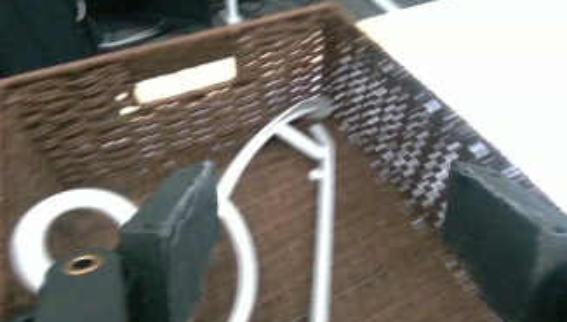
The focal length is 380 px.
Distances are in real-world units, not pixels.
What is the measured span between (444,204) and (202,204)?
0.769 ft

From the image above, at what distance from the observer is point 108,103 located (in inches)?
11.53

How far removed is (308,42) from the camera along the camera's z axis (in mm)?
345

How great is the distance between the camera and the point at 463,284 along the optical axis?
0.274 metres

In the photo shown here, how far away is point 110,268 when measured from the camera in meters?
0.065

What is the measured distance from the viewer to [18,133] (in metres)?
0.250

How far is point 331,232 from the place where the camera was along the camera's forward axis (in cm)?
30.5

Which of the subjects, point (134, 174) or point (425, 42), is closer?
point (134, 174)

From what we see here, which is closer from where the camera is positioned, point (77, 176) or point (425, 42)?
point (77, 176)

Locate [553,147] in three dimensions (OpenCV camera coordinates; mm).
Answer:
(283, -15, 381)

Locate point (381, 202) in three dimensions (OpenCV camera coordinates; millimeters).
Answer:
(84, 36, 320)

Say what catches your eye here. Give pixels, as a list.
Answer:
- hook [33,232]

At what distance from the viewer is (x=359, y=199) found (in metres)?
0.324

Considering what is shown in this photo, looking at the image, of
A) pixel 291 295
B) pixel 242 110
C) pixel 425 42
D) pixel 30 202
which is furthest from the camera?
pixel 425 42

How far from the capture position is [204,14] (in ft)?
5.344

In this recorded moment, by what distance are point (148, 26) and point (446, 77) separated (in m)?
1.662

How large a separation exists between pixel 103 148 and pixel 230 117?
11.0 centimetres

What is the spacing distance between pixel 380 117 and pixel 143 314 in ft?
0.888
